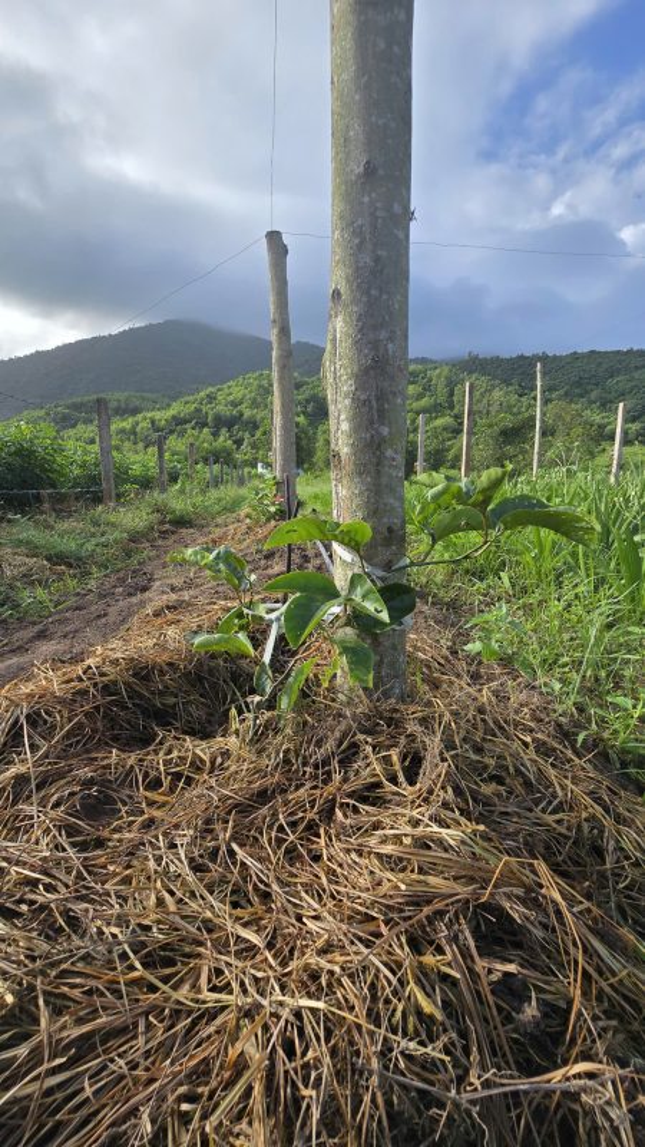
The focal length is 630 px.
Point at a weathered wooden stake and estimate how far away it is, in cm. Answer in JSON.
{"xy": [281, 360], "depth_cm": 478.2}
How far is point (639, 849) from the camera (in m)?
1.799
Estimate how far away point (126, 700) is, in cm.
202.8
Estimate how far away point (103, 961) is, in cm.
162.5
